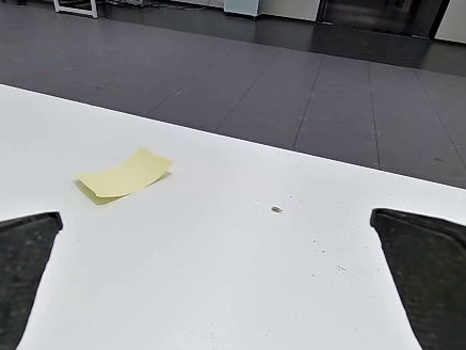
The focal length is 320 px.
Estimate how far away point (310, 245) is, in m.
0.30
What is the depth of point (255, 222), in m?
0.32
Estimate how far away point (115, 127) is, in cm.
45.8
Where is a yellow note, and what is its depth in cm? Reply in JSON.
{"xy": [125, 172], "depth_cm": 36.9}
